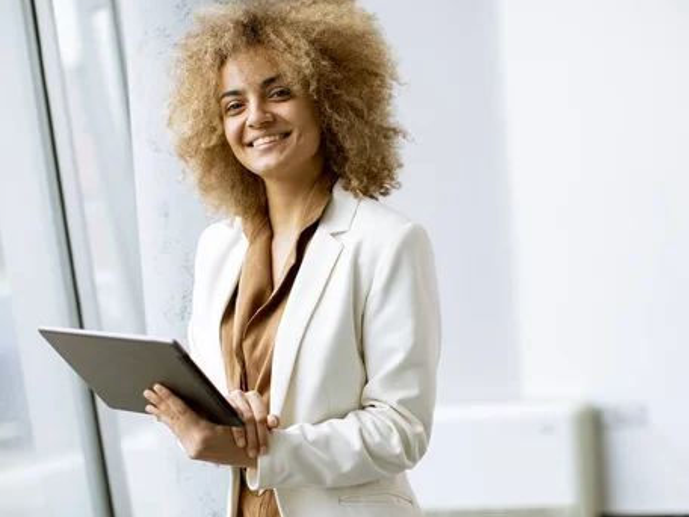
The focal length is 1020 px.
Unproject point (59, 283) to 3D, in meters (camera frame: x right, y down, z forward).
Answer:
(-0.88, 0.08, 3.20)

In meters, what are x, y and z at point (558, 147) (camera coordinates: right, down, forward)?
(0.86, -0.45, 4.08)

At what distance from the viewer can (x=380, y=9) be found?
416cm

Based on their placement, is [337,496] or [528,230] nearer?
[337,496]

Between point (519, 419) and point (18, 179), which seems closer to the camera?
point (18, 179)

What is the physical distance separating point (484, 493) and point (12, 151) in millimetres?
2269

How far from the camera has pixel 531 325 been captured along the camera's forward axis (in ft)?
13.7

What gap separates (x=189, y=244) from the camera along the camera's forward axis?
7.92 feet

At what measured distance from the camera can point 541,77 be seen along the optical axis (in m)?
4.08

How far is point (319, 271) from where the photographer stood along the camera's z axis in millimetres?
1651

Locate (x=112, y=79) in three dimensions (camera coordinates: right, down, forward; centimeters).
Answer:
(-76, -59, 340)

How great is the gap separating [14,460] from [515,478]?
2.06 m

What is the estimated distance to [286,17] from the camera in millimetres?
1731

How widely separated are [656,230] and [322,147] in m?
2.60

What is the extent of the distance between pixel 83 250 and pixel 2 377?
1.93 feet

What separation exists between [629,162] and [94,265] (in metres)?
2.10

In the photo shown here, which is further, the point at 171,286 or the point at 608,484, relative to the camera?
the point at 608,484

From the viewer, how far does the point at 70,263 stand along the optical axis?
3.24 m

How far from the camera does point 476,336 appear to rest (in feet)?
13.8

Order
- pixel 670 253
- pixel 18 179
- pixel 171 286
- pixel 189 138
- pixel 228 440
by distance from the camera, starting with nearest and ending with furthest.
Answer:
pixel 228 440 → pixel 189 138 → pixel 171 286 → pixel 18 179 → pixel 670 253

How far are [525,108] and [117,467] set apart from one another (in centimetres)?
209

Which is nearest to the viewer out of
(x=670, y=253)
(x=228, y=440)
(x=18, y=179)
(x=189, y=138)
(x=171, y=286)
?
(x=228, y=440)

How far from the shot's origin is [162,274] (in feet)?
8.00
